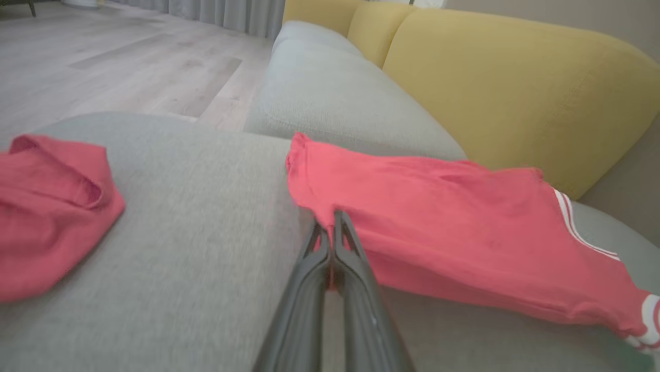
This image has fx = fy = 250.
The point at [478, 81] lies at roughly 72.3 centimetres from the camera.
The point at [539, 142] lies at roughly 55.7 centimetres from the camera.
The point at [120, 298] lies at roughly 14.6 centimetres from the camera.
